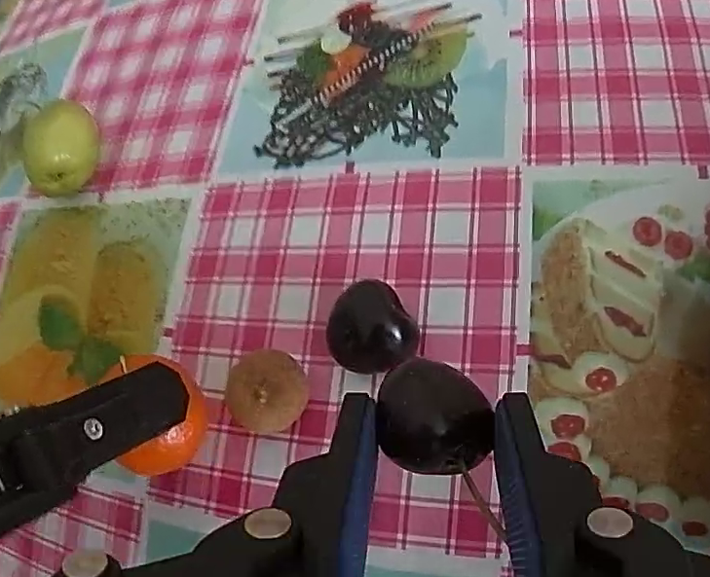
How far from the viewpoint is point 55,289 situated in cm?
24.8

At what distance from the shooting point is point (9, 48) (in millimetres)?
355

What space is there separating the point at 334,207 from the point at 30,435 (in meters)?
0.139

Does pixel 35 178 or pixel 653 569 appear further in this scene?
pixel 35 178

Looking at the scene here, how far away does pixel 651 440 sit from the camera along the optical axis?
0.150 metres

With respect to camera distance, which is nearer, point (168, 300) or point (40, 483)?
point (40, 483)

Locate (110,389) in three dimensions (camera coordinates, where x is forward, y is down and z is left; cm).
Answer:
(14.5, 2.6, 6.4)

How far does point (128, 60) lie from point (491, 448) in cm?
27.6

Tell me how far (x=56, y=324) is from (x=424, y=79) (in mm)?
187

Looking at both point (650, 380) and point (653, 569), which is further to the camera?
point (650, 380)

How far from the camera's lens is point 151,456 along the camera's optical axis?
0.176 m

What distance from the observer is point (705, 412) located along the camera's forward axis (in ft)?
0.484

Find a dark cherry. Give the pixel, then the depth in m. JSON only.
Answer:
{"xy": [434, 414], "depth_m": 0.116}

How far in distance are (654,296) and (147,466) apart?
167mm

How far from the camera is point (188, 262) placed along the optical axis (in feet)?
0.742

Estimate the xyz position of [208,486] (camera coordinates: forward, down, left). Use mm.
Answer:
(191, 66, 50)

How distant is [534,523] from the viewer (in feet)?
0.252

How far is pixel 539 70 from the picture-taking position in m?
0.204
